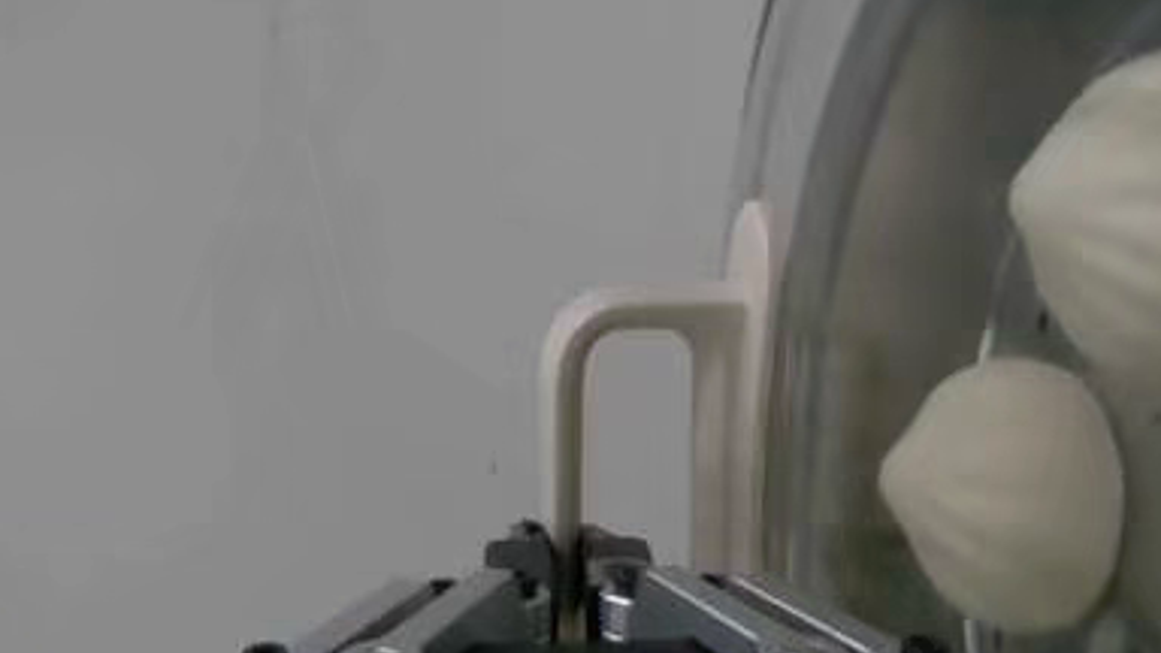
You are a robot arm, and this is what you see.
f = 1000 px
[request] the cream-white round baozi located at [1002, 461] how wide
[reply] approximately 6.2 cm
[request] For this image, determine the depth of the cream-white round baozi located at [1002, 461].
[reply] approximately 26.3 cm
